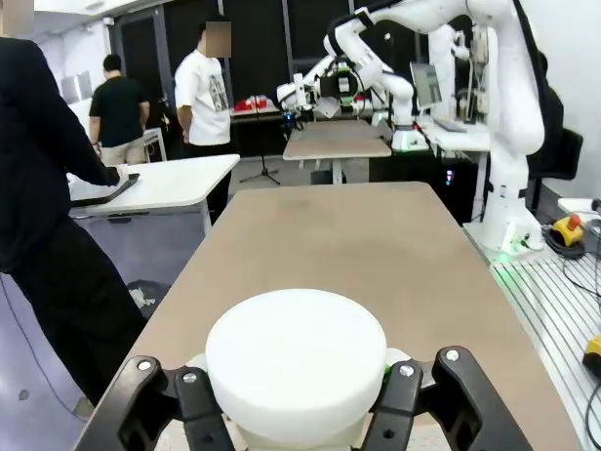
How far is the white round cap at (297, 354) from me, looking through this camera, in centimetres? Roughly is fine.
9 cm
Measure how far the white round cap at (297, 354) and point (421, 304) are from each other. Report lengths in centimetres. Roughly is fine.
48 cm
If you measured straight from point (509, 209) to point (424, 172) with a ruler, what would you get, in centimetres? Roughly is fine.
129 cm
How far does the camera sit from point (175, 235), in centimetres? Roughly is fine.
294 cm
Say the depth of point (158, 227). Report lengths in centimetres. Roughly is fine.
311 cm
